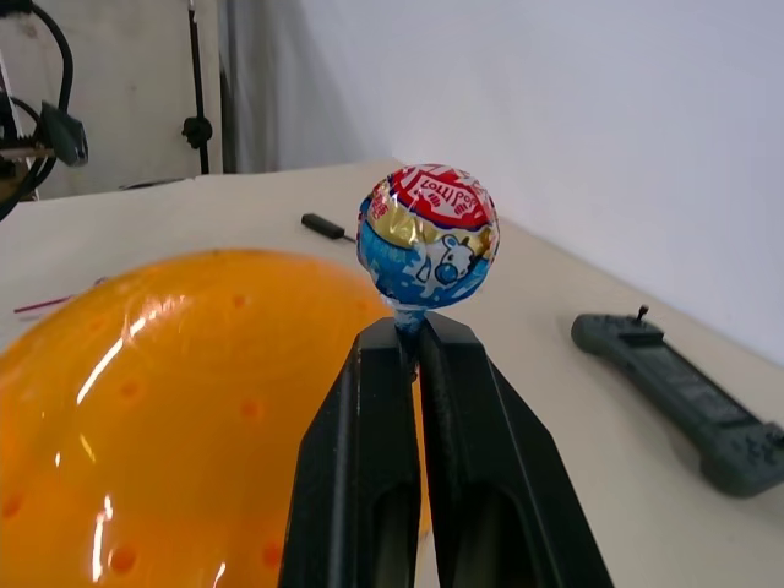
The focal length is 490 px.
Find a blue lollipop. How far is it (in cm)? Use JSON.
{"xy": [428, 233], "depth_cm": 7.9}
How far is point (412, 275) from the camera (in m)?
0.081
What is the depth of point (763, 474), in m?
0.345
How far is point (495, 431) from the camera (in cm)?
6.4
